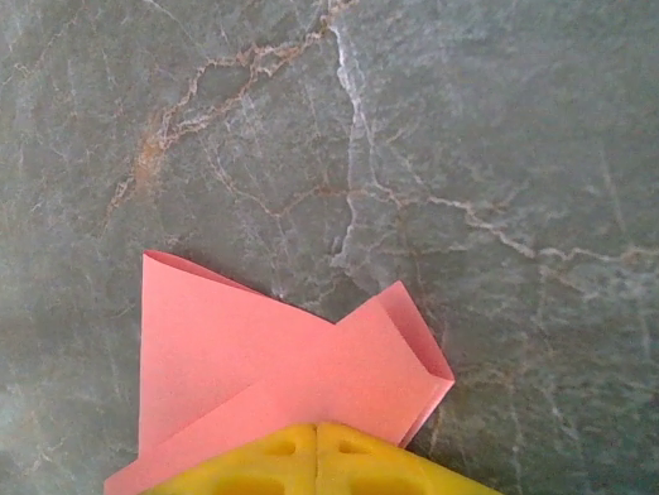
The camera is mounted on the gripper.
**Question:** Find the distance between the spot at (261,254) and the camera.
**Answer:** 9.8 centimeters

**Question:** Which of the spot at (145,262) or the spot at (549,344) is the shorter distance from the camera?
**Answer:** the spot at (549,344)

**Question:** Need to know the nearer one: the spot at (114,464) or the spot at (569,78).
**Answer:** the spot at (569,78)

